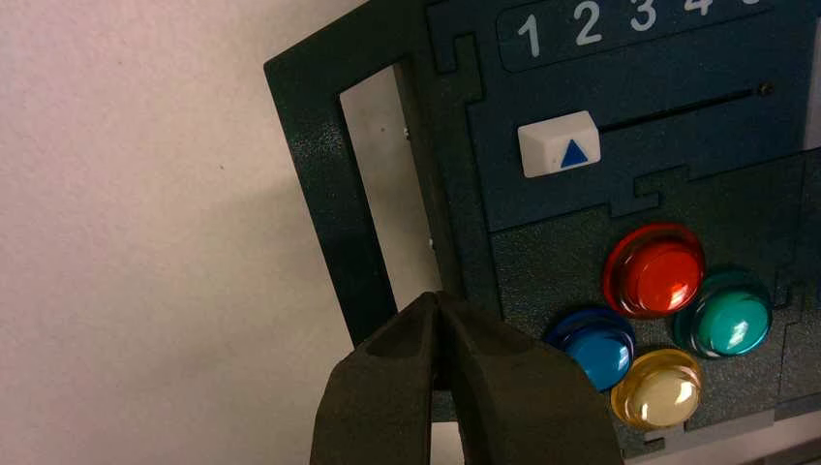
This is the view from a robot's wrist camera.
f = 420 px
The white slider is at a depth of 11 cm.
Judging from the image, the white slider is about 2 cm long.
